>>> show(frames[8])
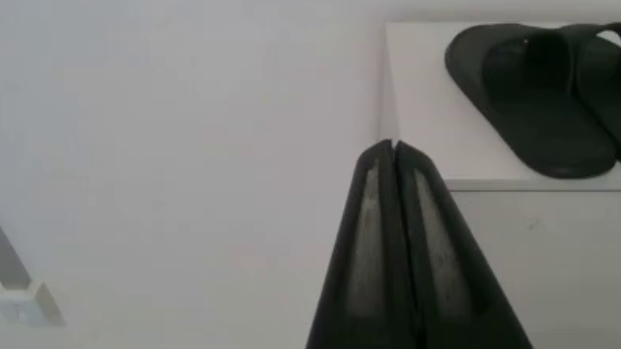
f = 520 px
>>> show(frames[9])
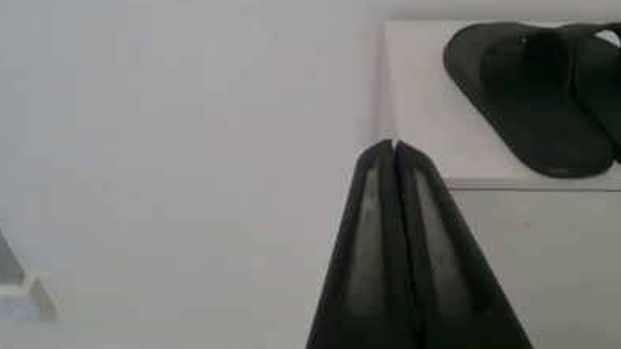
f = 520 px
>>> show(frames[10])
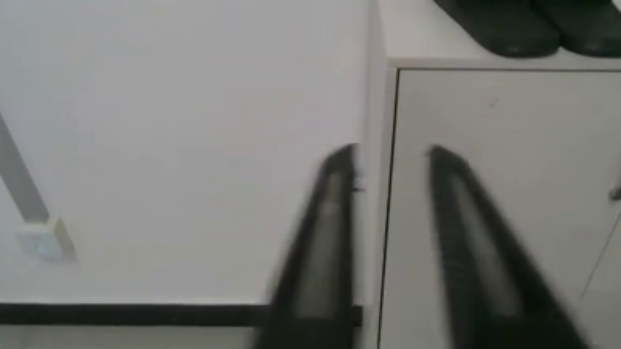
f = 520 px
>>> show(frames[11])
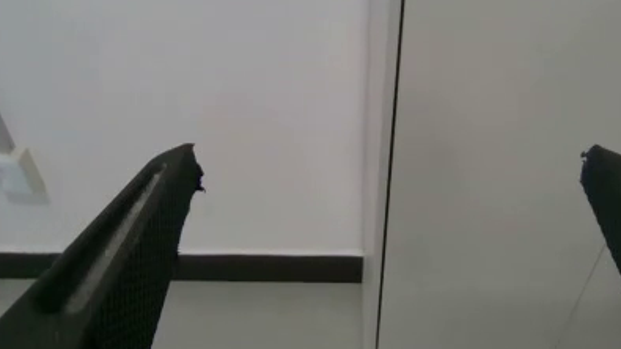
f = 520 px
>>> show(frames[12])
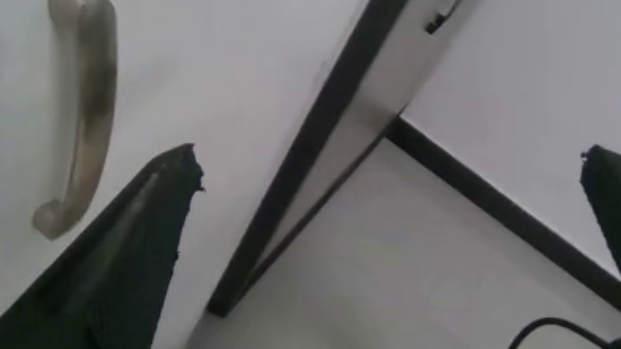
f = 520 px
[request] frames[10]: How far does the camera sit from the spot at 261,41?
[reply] 59.1 cm
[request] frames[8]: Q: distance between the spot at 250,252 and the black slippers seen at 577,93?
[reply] 44.6 cm
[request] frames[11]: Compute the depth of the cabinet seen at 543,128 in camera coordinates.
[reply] 37.5 cm
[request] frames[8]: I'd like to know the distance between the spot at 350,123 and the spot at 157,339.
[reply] 47.8 cm
